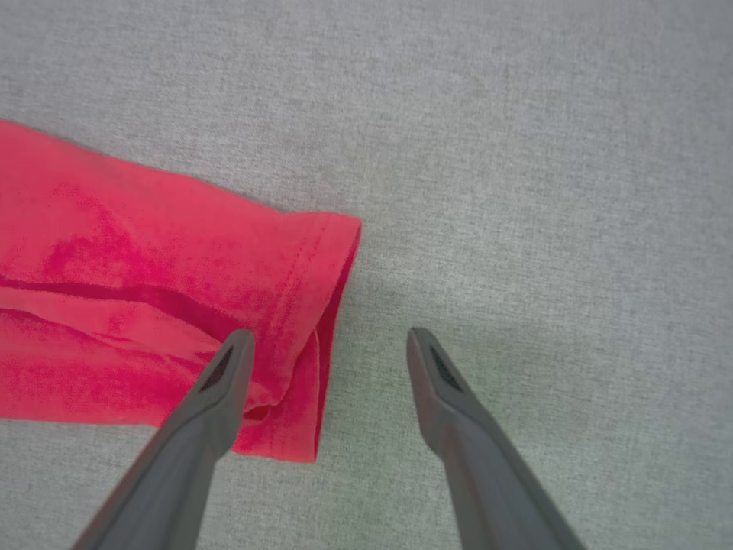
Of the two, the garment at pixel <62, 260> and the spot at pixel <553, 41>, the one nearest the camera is the garment at pixel <62, 260>.
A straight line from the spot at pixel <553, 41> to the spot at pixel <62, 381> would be 281 millimeters long.
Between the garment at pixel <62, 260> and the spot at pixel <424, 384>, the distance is 144 millimeters.
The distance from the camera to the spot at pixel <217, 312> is 140 millimeters.
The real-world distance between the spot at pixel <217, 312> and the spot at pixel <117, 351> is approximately 45 millimeters.
